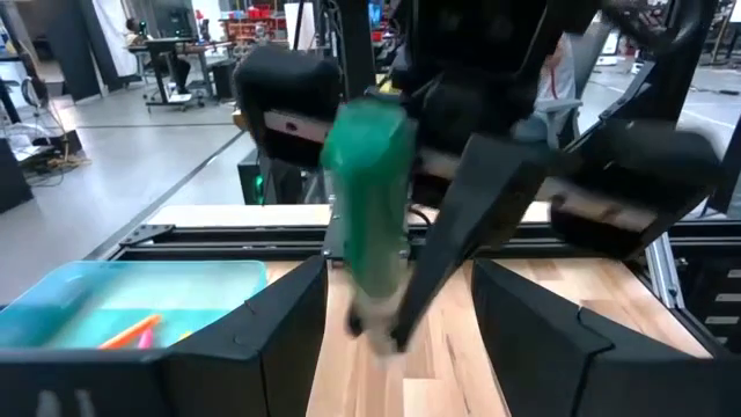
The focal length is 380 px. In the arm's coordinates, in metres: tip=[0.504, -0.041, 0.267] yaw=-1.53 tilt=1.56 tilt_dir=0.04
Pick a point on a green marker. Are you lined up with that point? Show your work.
Green marker: pixel (368, 197)
Spot straight below the gripper: (407, 302)
Gap right in the image: about -0.011 m
Gap up in the image: about -0.001 m
Image right, in the arm's axes = (cos(yaw), sin(yaw)) = (cos(-1.53), sin(-1.53)) = (0.041, -0.999)
Image up, in the arm's axes = (-sin(yaw), cos(yaw)) = (0.999, 0.041)
Move = gap right * image right + gap up * image up = -0.011 * (0.041, -0.999) + (-0.001) * (0.999, 0.041) = (-0.001, 0.011) m
Target = tip + move = (0.504, -0.041) + (-0.001, 0.011) = (0.503, -0.030) m
Length of the move = sqrt((-0.001)^2 + 0.011^2) = 0.011 m
Lined up (within 0.02 m)? 0.011 < 0.02, so yes
